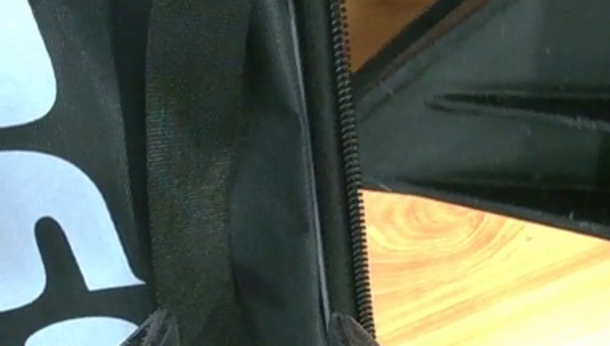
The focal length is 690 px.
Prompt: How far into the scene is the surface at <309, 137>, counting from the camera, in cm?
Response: Looks like 15.2 centimeters.

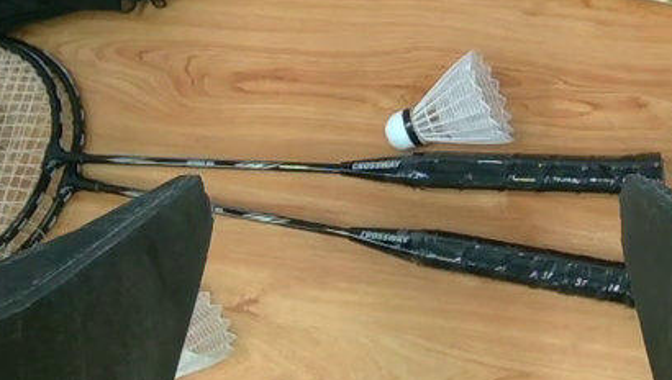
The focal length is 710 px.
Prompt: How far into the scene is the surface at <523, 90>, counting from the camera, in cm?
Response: Looks like 46.8 centimeters.

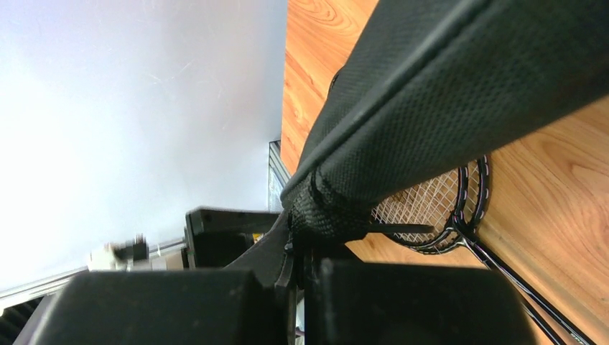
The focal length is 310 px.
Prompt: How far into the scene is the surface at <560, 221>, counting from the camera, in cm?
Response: Looks like 21.1 centimeters.

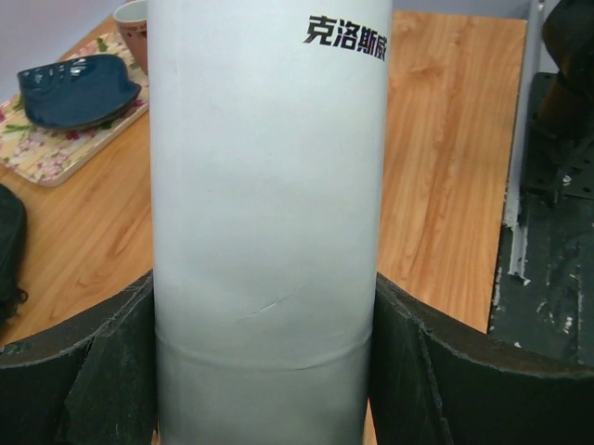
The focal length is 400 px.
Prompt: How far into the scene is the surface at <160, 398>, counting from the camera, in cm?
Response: Looks like 10.5 centimeters.

